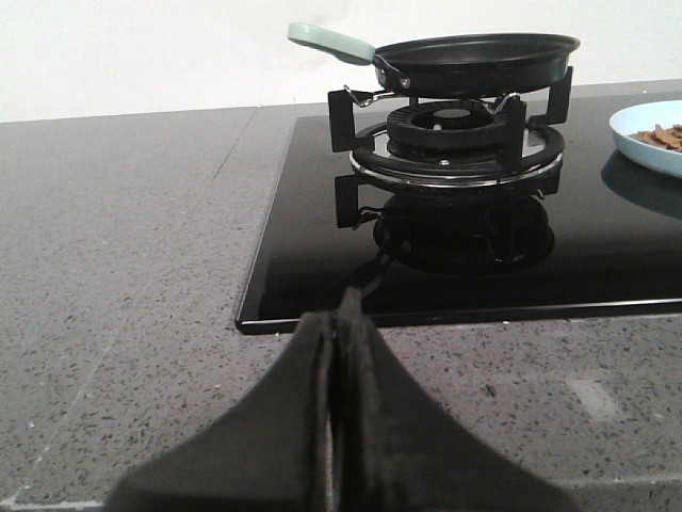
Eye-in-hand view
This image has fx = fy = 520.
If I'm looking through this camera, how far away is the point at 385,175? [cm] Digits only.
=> 40
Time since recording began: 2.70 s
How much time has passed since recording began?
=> 2.70 s
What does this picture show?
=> It shows a robot gripper facing a black stovetop with a frying pan on the burner and a pale blue dish of brown pieces off to the right.
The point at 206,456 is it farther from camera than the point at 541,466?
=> No
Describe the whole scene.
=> A black gas stove is set into a speckled grey countertop, with a dark frying pan resting over its burner. At the right edge is part of a pale blue dish holding some brown pieces. The dark gripper reaches in from the bottom of the view, and the wall behind is white.
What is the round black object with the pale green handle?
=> It is a frying pan.
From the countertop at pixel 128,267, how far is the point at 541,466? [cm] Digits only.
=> 25
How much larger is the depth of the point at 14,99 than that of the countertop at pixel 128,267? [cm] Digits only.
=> 38
